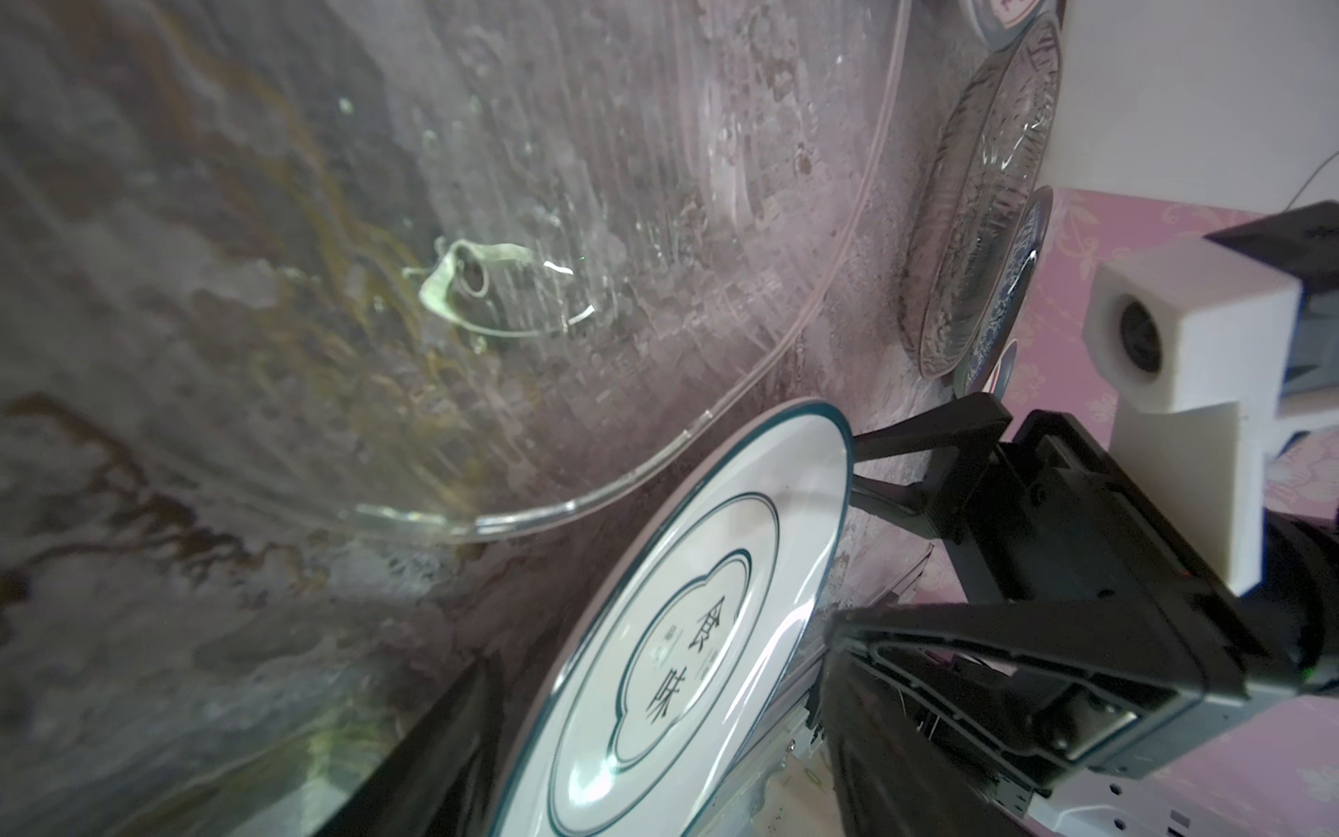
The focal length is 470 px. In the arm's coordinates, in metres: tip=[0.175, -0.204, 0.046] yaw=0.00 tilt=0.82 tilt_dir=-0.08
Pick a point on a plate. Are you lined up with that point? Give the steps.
Plate: pixel (676, 655)
Spot straight below the gripper: (599, 614)
Error right in the image: about 0.030 m
Error up in the image: about -0.050 m
Image right, in the arm's axes = (cos(yaw), sin(yaw)) = (cos(0.00), sin(0.00)) = (1.000, 0.000)
Image up, in the arm's axes = (-sin(yaw), cos(yaw)) = (0.000, 1.000)
Move = error right * image right + error up * image up = 0.030 * (1.000, 0.000) + (-0.050) * (0.000, 1.000) = (0.030, -0.050) m
New position = tip + move = (0.175, -0.204) + (0.030, -0.050) = (0.205, -0.254) m
Length of the move = sqrt(0.030^2 + (-0.050)^2) = 0.058 m
Lined up (within 0.02 m)? 0.058 >= 0.02, so no
